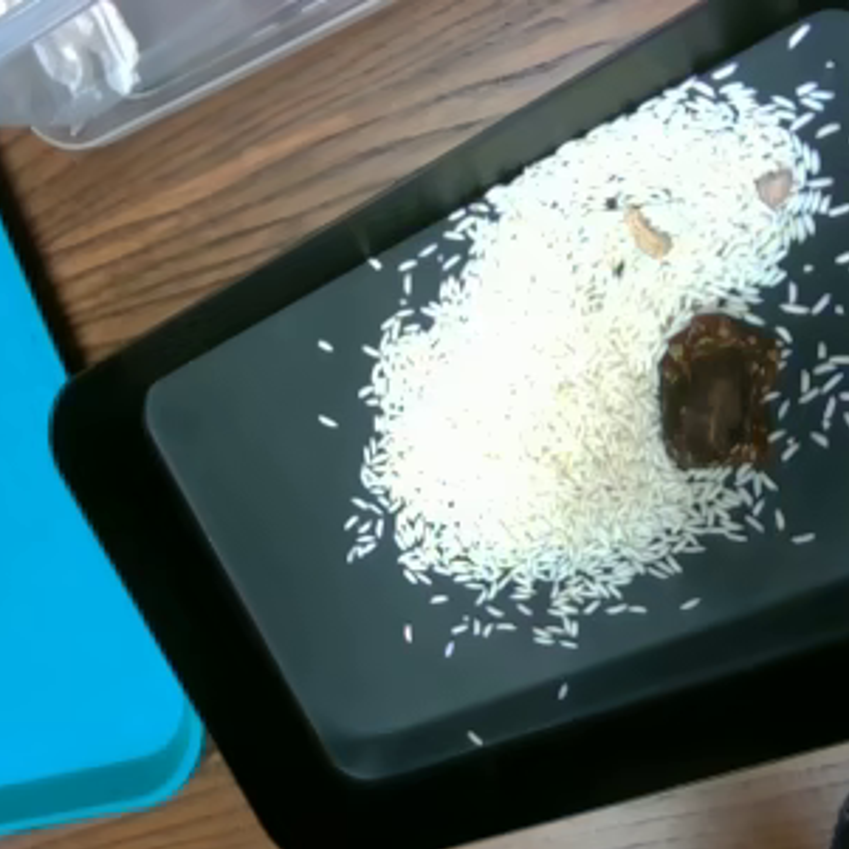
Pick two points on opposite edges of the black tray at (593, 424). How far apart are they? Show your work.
Actual size ≈ 19.6 cm
Edges: (485, 134), (721, 768)
Apparent size = sqrt((721 - 485)^2 + (768 - 134)^2) = 676 px
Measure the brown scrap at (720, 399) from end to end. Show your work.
Actual size ≈ 4.1 cm
Edges: (720, 317), (720, 463)
Apparent size = 463 - 317 = 146 px
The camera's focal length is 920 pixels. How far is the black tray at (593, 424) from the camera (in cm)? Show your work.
Depth = focal length * actual size / apparent size = 920 * 19.6 / 676 = 26.7 cm
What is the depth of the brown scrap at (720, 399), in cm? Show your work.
Depth = focal length * actual size / apparent size = 920 * 4.1 / 146 = 25.8 cm
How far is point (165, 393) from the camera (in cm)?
31.3
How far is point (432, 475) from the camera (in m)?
0.296
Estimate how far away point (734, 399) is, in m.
0.243
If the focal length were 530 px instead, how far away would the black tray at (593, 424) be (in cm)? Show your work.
Depth = focal length * actual size / apparent size = 530 * 19.6 / 676 = 15.4 cm
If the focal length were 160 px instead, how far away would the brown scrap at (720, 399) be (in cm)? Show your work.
Depth = focal length * actual size / apparent size = 160 * 4.1 / 146 = 4.5 cm
